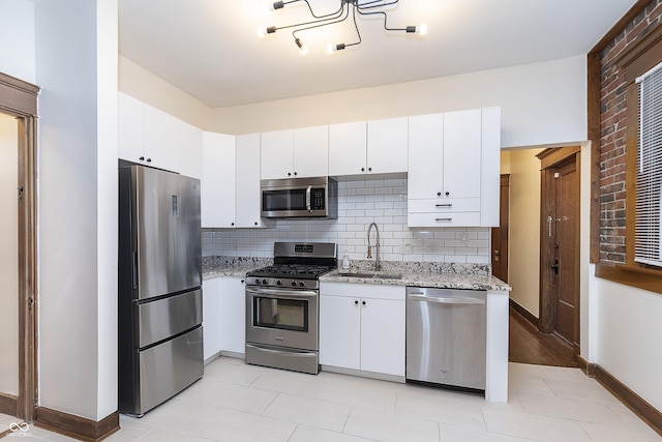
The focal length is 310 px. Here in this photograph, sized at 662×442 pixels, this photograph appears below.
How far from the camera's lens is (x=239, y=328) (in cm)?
319

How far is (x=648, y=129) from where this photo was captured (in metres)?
2.23

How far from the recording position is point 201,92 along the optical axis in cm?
367

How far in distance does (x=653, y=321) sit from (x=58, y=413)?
4.16 m

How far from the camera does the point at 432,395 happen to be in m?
2.54

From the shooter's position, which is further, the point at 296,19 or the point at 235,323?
the point at 235,323

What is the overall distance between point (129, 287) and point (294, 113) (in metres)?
2.56

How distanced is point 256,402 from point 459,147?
2.75 meters

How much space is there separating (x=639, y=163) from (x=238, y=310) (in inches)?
143

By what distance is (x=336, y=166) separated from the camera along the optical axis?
3152 mm

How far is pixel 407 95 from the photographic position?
132 inches

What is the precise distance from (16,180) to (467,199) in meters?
3.51

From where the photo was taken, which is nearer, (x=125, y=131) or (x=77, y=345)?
(x=77, y=345)

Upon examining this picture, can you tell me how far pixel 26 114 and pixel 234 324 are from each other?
7.77ft

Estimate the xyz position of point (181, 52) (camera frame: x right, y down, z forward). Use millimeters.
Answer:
(-1367, -1542, 2824)

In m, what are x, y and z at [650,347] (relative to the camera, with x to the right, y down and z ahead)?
(2.25, 0.89, 2.17)

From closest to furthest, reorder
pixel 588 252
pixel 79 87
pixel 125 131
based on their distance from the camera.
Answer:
pixel 79 87 < pixel 125 131 < pixel 588 252

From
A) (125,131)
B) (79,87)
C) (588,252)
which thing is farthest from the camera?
(588,252)

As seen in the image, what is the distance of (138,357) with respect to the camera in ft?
7.29

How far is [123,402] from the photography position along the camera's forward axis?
225 cm

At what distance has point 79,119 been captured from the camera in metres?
2.06

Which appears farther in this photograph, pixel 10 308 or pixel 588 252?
pixel 588 252

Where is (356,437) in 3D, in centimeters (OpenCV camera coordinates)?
(17, 142, 203)
